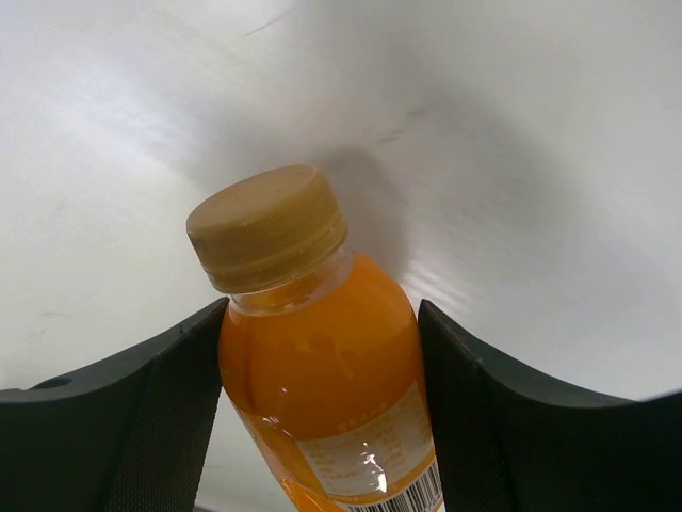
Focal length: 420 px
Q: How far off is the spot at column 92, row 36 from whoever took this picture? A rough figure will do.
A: 14 cm.
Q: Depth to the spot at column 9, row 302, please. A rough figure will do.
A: 20 cm.
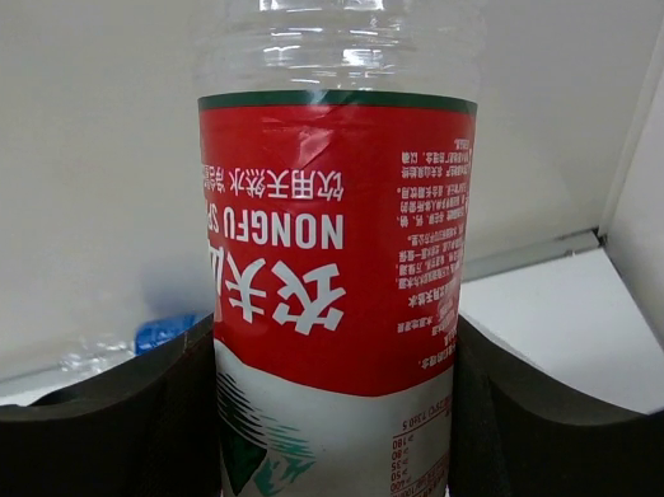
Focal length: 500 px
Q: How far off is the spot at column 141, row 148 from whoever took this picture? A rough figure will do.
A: 40 cm.
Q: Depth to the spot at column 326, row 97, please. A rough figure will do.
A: 8 cm.
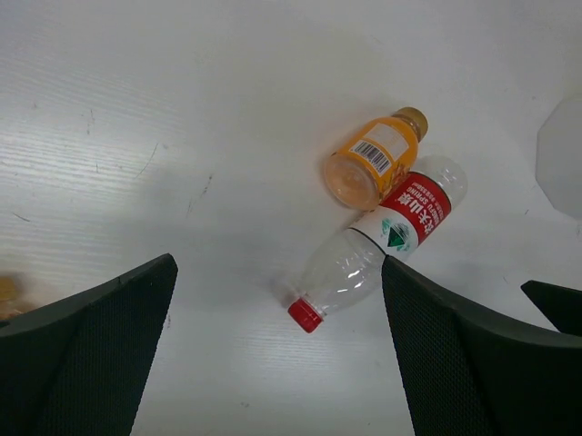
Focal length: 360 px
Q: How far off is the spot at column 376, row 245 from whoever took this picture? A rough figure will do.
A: 33 cm.
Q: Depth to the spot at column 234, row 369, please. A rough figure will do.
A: 35 cm.
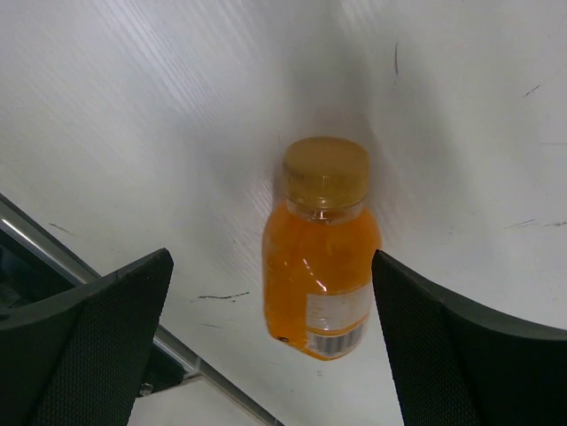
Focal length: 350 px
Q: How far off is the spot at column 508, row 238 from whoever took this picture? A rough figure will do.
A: 21 cm.
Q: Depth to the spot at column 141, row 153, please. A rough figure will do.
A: 20 cm.
